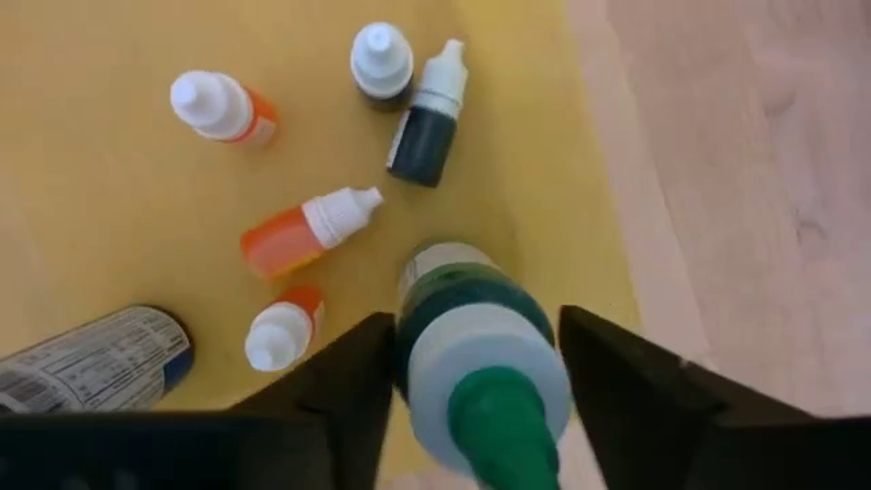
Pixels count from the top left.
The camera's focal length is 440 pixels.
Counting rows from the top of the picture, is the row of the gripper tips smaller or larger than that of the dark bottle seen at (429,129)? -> Larger.
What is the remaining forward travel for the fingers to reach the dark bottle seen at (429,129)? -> Around 5.5 cm.
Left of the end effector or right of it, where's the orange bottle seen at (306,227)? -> Left.
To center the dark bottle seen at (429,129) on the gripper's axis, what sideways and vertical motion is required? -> 1.3 cm to the left, 4.0 cm up.
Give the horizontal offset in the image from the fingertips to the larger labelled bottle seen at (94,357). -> 10.3 cm to the left.
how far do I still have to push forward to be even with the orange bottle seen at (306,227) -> Around 4.3 cm.
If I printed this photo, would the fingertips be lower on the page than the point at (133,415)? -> No.
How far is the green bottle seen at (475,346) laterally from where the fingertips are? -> 0.4 cm to the left.
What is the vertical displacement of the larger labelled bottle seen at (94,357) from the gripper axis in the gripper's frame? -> 1.3 cm down.
